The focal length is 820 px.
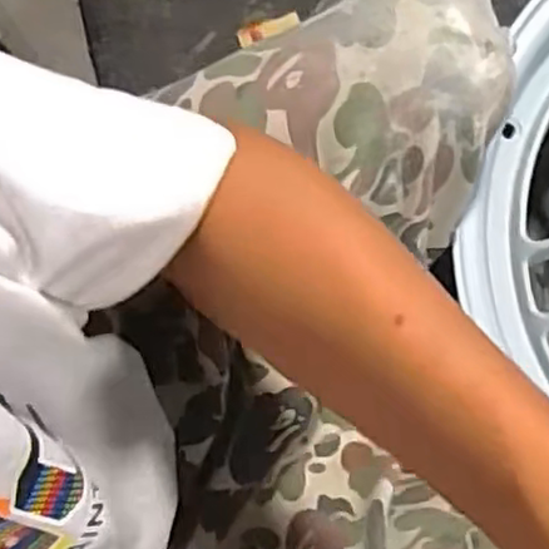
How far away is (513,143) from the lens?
52.8cm

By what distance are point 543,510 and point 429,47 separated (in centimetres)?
26.8

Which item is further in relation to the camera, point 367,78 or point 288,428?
point 288,428

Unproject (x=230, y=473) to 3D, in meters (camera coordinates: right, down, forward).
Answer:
(-0.024, 0.109, 0.456)

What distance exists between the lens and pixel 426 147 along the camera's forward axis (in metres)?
0.412

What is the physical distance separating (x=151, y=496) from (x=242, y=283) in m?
0.157

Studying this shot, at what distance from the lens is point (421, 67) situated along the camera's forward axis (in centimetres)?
39.9

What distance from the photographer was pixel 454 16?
404mm

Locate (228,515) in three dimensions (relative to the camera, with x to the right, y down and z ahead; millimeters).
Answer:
(-24, 131, 453)

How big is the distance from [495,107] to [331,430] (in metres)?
0.220

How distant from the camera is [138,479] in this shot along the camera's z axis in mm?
397

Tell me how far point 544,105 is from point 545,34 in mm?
47

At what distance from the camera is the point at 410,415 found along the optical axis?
0.232 metres

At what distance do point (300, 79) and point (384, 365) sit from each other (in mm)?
217

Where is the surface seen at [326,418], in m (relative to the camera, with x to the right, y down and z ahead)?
(0.033, 0.089, 0.508)

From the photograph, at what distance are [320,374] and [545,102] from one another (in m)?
0.336

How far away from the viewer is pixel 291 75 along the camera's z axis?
0.415m

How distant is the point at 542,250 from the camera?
0.500m

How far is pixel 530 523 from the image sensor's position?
197 mm
